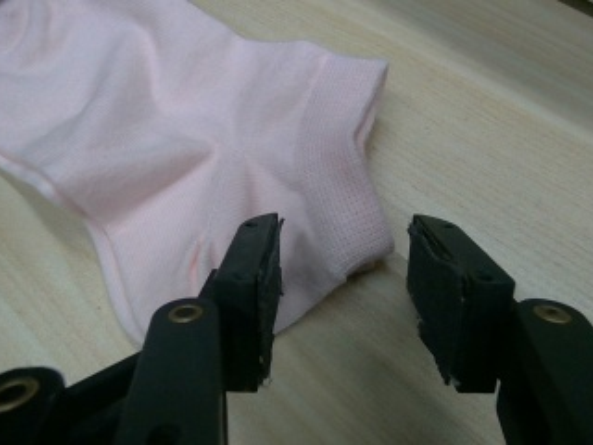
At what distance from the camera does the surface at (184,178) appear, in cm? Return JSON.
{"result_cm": 12.8}
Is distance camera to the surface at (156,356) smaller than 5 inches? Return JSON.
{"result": true}
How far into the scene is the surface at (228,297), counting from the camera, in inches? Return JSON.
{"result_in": 2.7}
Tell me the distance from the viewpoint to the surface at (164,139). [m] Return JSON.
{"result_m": 0.129}
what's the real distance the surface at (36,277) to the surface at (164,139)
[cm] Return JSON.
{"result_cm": 5.6}
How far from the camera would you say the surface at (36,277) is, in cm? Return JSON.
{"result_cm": 12.3}
